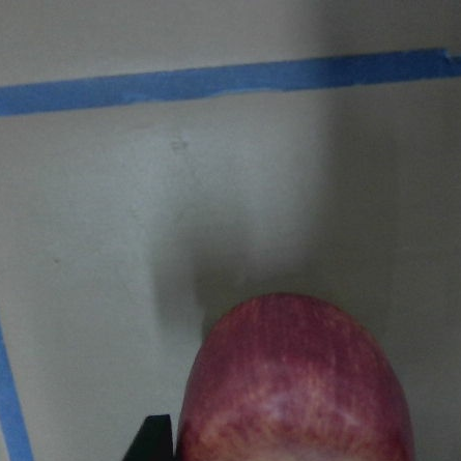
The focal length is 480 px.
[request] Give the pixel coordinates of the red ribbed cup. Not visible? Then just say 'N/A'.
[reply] N/A
